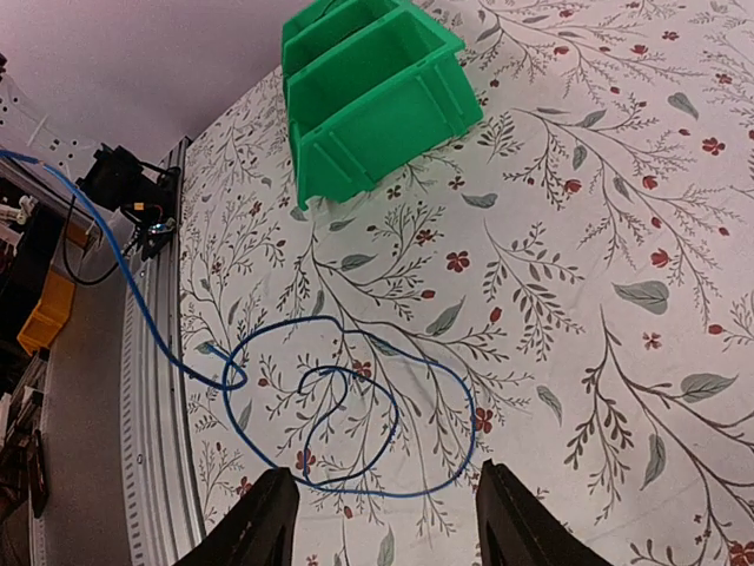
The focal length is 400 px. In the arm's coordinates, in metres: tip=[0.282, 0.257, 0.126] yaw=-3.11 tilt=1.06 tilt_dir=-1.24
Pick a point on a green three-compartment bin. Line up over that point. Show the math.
Green three-compartment bin: pixel (378, 91)
Spot straight below the gripper: (494, 486)
Offset right in the picture ≈ -0.018 m
Offset up in the picture ≈ 0.246 m
Picture right, in the arm's axes = (cos(yaw), sin(yaw)) = (cos(-3.11), sin(-3.11)) = (-1.000, -0.032)
Picture up, in the arm's axes = (-sin(yaw), cos(yaw)) = (0.032, -1.000)
Move = offset right · picture right + offset up · picture up = -0.018 · (-1.000, -0.032) + 0.246 · (0.032, -1.000) = (0.026, -0.245) m
New position = tip + move = (0.282, 0.257) + (0.026, -0.245) = (0.308, 0.012) m
Length of the move = √(0.026² + (-0.245)²) = 0.246 m
Lined up before moving (within 0.02 m)? 0.246 ≥ 0.02, so no
